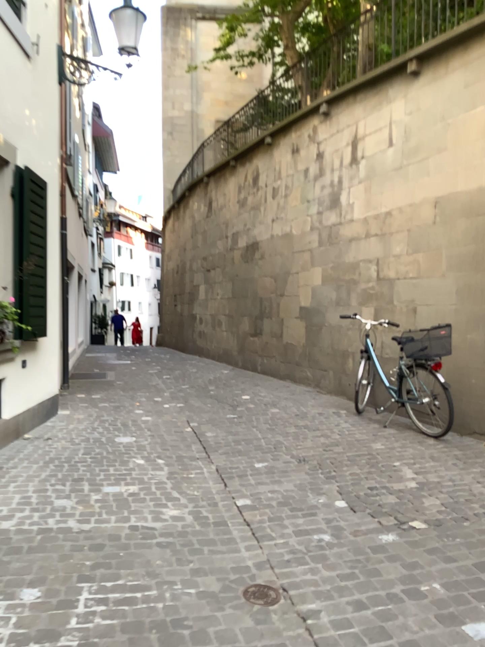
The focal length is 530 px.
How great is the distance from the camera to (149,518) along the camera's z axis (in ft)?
10.2

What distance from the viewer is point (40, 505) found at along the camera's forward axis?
126 inches

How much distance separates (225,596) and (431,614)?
2.87 ft

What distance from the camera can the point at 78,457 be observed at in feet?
13.6

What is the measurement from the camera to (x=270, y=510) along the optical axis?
10.9ft

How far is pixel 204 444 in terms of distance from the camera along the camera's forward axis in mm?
4750

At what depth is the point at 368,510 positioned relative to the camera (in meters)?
3.27

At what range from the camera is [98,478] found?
3732 millimetres

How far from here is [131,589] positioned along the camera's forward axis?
91.9 inches

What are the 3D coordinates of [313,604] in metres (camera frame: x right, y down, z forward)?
(0.31, 1.25, 2.30)

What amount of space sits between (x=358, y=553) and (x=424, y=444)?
2138mm

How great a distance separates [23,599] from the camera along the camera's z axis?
2.21 metres

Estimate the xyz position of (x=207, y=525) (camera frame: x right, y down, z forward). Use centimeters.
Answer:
(-20, 121, 307)

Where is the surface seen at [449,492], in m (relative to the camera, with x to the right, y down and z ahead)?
(1.39, 1.18, 3.54)
